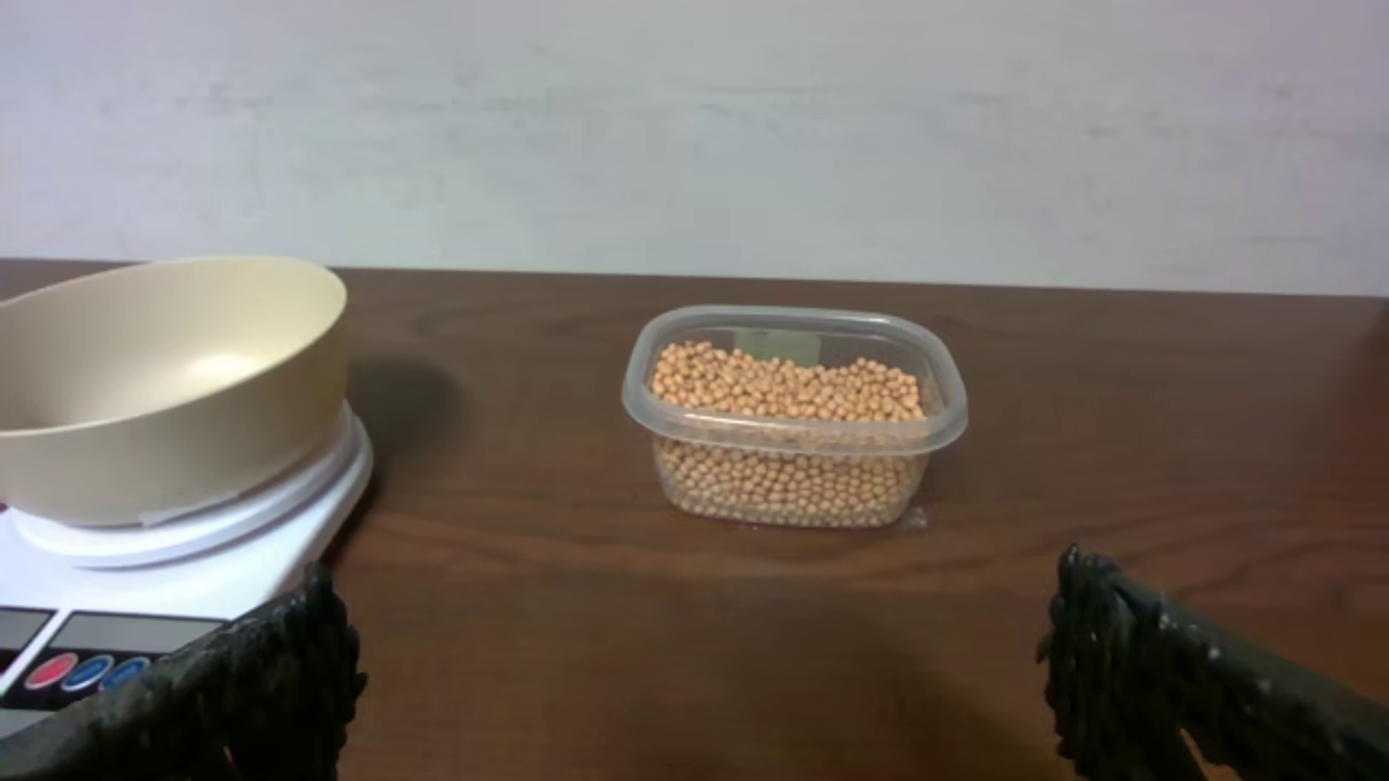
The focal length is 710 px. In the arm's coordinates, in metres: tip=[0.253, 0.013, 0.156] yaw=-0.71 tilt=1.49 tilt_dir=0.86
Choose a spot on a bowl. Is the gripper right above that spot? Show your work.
Bowl: pixel (176, 356)
Spot straight below the gripper: below the picture
Gap right in the picture: about -0.276 m
Gap up in the picture: about 0.267 m
Picture right, in the arm's axes = (cos(yaw), sin(yaw)) = (cos(-0.71), sin(-0.71)) = (0.758, -0.652)
Picture up, in the arm's axes = (-sin(yaw), cos(yaw)) = (0.652, 0.758)
Move = gap right * picture right + gap up * picture up = -0.276 * (0.758, -0.652) + 0.267 * (0.652, 0.758) = (-0.035, 0.382) m
Goal = tip + move = (0.253, 0.013) + (-0.035, 0.382) = (0.218, 0.395) m
Distance to move = sqrt((-0.035)^2 + 0.382^2) = 0.384 m
Lined up (within 0.02 m)? 0.384 >= 0.02, so no
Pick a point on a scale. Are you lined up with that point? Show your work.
Scale: pixel (118, 593)
Spot straight below the gripper: below the picture
Gap right in the picture: about -0.232 m
Gap up in the picture: about 0.139 m
Picture right, in the arm's axes = (cos(yaw), sin(yaw)) = (cos(-0.71), sin(-0.71)) = (0.758, -0.652)
Picture up, in the arm's axes = (-sin(yaw), cos(yaw)) = (0.652, 0.758)
Move = gap right * picture right + gap up * picture up = -0.232 * (0.758, -0.652) + 0.139 * (0.652, 0.758) = (-0.085, 0.257) m
Goal = tip + move = (0.253, 0.013) + (-0.085, 0.257) = (0.168, 0.270) m
Distance to move = sqrt((-0.085)^2 + 0.257^2) = 0.271 m
Lined up (within 0.02 m)? 0.271 >= 0.02, so no
